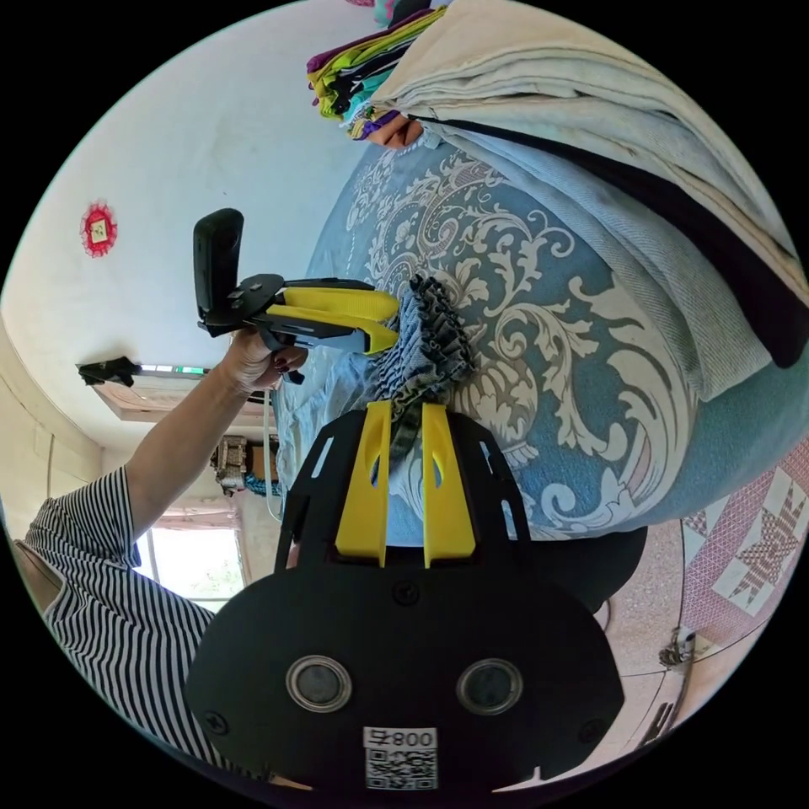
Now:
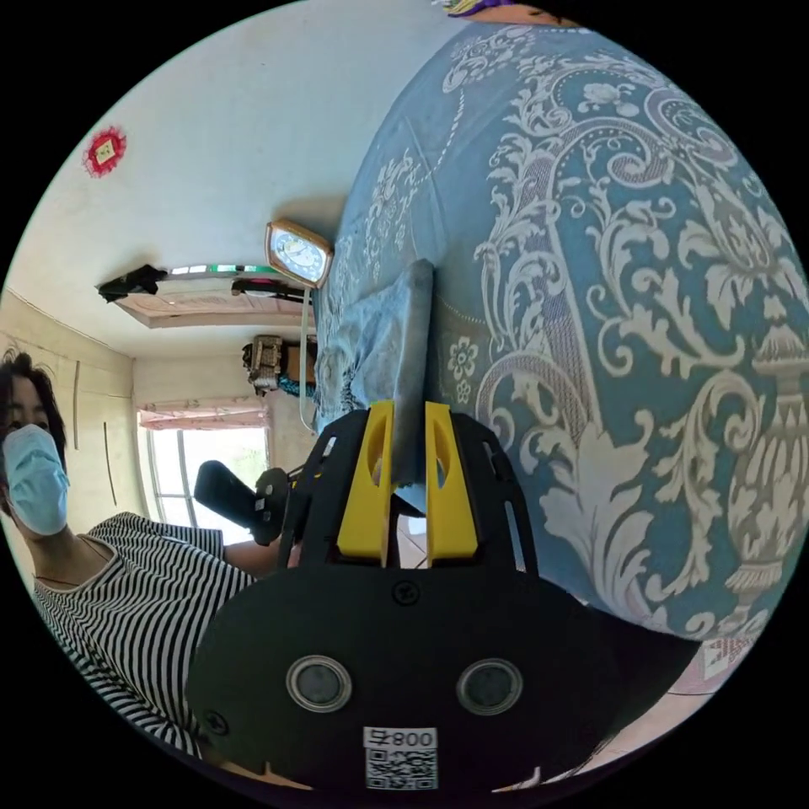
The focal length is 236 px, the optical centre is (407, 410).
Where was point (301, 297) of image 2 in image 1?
[261, 399]
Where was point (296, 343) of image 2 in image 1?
[259, 443]
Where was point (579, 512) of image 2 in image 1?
[399, 474]
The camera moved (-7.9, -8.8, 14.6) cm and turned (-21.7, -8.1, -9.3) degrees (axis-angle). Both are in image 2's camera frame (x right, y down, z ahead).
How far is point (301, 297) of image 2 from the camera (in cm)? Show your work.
Match in image 1: (261, 399)
Lens distortion: too large to triangulate
Estimated depth ≈ 145.4 cm
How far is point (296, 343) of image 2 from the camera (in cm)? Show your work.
Match in image 1: (259, 443)
Lens distortion: too large to triangulate
Estimated depth ≈ 278.5 cm
